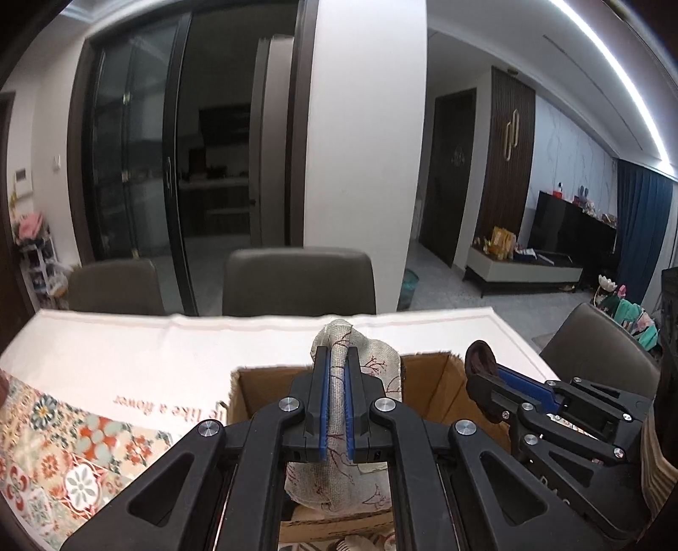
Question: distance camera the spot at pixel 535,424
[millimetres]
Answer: 78 millimetres.

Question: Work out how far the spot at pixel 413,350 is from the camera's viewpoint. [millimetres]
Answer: 490 millimetres.

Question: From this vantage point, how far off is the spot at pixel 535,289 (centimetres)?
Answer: 233.4 centimetres.

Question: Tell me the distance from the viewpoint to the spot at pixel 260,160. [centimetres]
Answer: 130.9 centimetres.

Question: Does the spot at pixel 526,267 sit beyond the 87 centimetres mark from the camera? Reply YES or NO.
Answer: YES.

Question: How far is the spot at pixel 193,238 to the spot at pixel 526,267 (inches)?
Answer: 152.9 inches.

